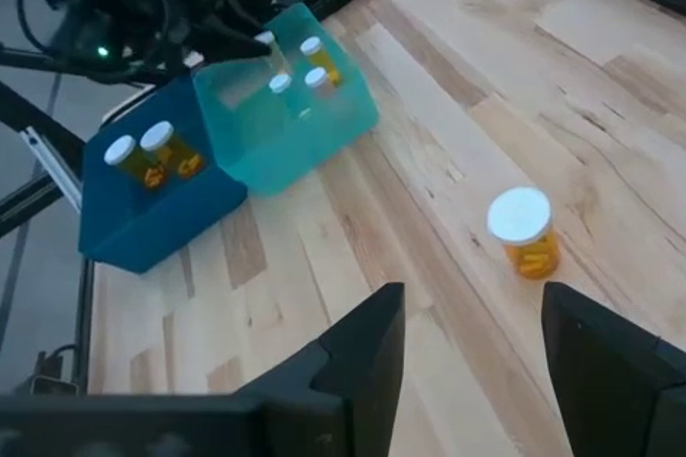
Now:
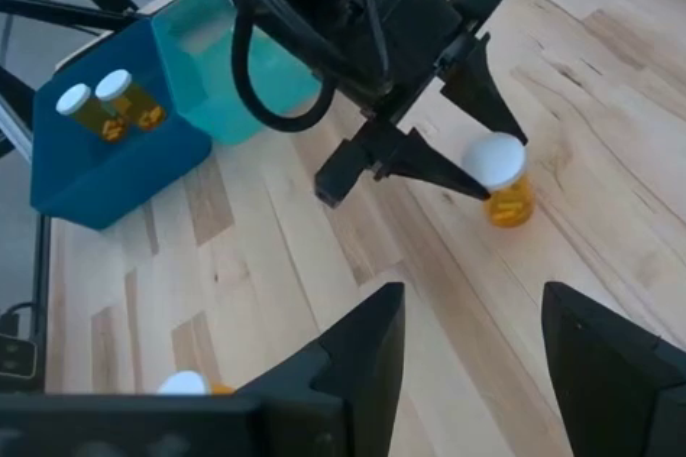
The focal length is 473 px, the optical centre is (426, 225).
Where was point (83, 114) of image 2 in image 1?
[128, 164]
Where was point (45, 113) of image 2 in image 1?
[94, 163]
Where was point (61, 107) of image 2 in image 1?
[109, 157]
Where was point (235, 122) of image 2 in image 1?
[269, 173]
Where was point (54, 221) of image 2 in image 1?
[97, 267]
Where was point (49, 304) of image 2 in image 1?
[91, 347]
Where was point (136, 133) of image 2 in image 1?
[176, 180]
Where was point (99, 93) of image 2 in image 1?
[143, 143]
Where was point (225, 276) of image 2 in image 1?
[258, 320]
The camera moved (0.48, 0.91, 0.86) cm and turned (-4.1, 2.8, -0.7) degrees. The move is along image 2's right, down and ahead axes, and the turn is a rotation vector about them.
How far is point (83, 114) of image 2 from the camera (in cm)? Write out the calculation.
In image 1: (128, 164)
Lens distortion: small
Corrected for the turn = (128, 164) rotated by (4.1, -2.8, 0.7) degrees = (92, 123)
Parallax in x = 92 - 83 = 9 px, too small to triangulate
Estimated depth: about 58.2 cm
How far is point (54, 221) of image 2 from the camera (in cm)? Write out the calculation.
In image 1: (97, 267)
Lens distortion: small
Corrected for the turn = (97, 267) rotated by (4.1, -2.8, 0.7) degrees = (62, 230)
Parallax in y = 230 - 221 = 9 px, too small to triangulate
Estimated depth: about 57.3 cm
